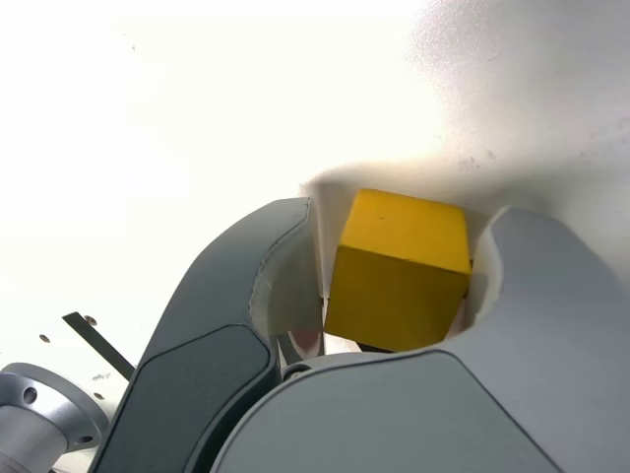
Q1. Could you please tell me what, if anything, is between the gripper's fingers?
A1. A yellow cube is between the gripper's fingers.

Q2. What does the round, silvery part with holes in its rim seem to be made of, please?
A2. Metal, by the look of it

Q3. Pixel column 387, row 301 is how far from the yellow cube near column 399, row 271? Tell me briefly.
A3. approx 1.1 cm

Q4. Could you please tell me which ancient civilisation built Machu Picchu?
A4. Machu Picchu was built by the Inca civilisation.

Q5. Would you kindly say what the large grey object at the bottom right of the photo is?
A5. One of the gripper's fingers

